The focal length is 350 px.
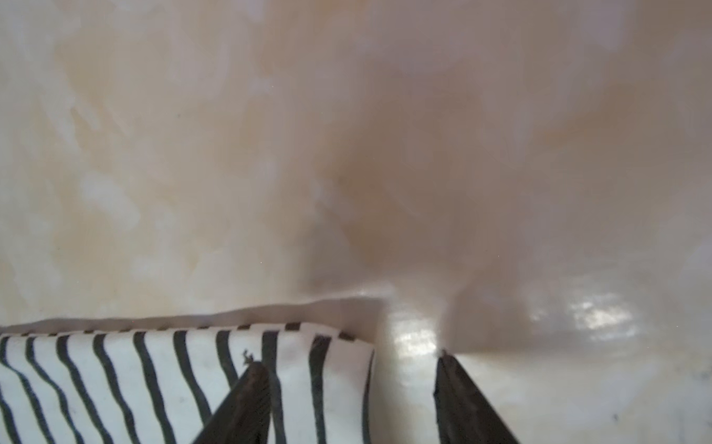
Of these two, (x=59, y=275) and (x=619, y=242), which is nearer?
(x=619, y=242)

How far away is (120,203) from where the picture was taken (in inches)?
4.74

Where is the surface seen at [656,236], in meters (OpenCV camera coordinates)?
(0.071, 0.003, 0.086)

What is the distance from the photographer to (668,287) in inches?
3.50

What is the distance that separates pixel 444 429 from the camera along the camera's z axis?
0.095 m

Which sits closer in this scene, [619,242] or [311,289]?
[619,242]

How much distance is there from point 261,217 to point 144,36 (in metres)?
0.061

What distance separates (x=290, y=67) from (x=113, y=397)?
0.146 metres

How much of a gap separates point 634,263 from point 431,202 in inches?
1.98

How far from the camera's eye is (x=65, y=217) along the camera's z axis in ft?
0.422

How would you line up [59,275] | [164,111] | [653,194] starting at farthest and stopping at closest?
[59,275], [164,111], [653,194]

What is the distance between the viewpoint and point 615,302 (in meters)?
0.093

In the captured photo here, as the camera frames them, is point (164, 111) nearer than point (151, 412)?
Yes

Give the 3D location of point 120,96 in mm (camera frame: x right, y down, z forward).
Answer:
(-75, -37, 107)

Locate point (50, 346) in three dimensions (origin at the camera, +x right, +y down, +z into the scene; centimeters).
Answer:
(-12.6, 4.7, 15.1)

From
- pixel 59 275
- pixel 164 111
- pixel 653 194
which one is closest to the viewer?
pixel 653 194

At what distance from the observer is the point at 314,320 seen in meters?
0.117

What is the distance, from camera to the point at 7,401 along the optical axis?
0.564ft

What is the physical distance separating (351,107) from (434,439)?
10.0 cm

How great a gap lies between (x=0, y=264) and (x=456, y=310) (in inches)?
7.00

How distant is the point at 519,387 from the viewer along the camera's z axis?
10.7 centimetres

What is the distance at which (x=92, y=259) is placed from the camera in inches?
5.18

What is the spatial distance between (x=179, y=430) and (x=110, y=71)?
5.04 inches
